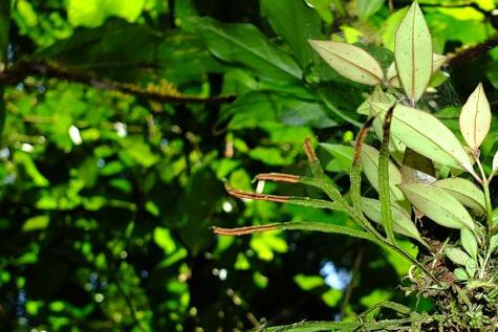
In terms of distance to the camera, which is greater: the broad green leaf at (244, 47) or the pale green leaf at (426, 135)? The broad green leaf.
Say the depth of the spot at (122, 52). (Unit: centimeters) 75.8cm.
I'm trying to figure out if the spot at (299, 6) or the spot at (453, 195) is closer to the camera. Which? The spot at (453, 195).
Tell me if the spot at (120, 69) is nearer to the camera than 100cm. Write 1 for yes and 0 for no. 1
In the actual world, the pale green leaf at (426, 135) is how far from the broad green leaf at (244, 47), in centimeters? 26.3cm.
